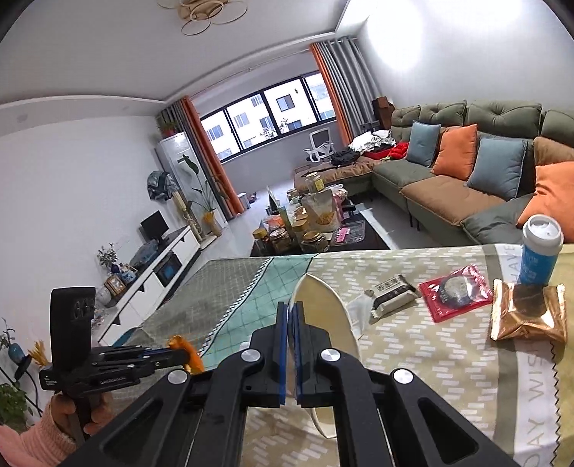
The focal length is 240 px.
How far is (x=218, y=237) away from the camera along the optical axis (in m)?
3.346

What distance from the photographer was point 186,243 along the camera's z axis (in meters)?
2.766

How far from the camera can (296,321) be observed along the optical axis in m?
0.104

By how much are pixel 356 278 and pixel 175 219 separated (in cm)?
340.3

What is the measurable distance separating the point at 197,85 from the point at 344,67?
227.9 cm

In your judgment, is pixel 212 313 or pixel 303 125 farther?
pixel 303 125

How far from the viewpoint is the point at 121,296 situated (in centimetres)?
157.9

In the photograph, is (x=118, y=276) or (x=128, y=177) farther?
(x=128, y=177)

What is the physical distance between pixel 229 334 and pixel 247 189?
15.323ft

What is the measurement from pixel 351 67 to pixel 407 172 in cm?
245.3

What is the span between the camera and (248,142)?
4.520 meters

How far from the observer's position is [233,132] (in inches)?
173.97

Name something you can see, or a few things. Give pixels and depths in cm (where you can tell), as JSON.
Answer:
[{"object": "cluttered coffee table", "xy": [311, 230]}, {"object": "sofa", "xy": [464, 199], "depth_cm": 99.2}, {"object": "white lid", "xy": [543, 230]}, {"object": "peel", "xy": [194, 361], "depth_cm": 21.8}, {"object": "gold foil packet", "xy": [528, 314]}, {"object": "red packet", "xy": [454, 296], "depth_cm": 21.2}]

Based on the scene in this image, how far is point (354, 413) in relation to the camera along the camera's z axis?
0.047 meters

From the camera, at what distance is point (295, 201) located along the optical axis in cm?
181.7

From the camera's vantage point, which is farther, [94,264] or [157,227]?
[157,227]

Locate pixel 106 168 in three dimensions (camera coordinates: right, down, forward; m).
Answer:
(-2.112, -0.808, 2.091)

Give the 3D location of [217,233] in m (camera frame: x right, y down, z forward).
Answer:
(-1.022, -0.012, 3.388)
